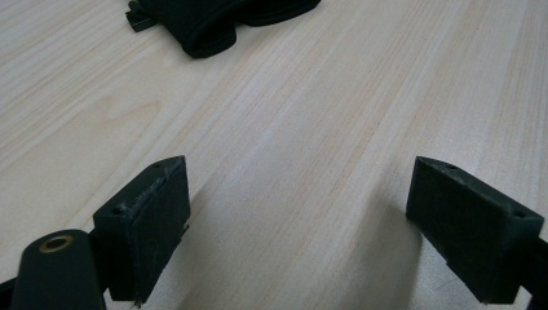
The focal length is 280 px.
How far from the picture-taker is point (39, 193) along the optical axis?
0.362 feet

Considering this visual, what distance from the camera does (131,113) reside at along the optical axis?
12.7 cm

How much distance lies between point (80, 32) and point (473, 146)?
203 mm

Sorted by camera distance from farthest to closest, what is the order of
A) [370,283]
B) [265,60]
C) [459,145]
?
1. [265,60]
2. [459,145]
3. [370,283]

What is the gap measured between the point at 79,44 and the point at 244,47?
3.43 inches

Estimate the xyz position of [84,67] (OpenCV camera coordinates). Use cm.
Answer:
(-9.5, -4.4, 13.9)

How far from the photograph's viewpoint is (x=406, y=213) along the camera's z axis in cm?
10.7

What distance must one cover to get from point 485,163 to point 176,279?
0.131 m

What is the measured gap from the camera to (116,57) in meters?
0.142

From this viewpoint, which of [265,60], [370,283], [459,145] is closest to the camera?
[370,283]

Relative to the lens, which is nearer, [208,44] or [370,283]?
[370,283]

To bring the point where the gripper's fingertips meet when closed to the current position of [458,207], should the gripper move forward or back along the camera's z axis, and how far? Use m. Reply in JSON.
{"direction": "back", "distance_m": 0.041}

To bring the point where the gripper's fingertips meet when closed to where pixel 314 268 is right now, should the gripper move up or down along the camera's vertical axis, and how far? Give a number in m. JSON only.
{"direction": "down", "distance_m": 0.032}

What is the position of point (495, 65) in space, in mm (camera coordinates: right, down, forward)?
(113, -46, 142)

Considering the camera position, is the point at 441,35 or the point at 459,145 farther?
the point at 441,35

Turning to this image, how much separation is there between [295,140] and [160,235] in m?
0.068

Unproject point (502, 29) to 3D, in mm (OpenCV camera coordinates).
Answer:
(126, -70, 154)

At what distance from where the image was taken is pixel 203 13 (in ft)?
0.429

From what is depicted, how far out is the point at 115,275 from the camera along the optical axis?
0.206ft

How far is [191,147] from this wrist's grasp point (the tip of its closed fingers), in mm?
46

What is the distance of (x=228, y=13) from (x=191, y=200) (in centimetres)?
9.0

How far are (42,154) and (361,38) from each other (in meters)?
0.161

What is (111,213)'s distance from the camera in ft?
0.197

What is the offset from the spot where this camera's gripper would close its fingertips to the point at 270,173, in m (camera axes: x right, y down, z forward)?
(-0.011, 0.000, 0.001)

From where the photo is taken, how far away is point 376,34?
15.1 centimetres

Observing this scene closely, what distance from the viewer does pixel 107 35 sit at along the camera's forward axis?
14.9cm
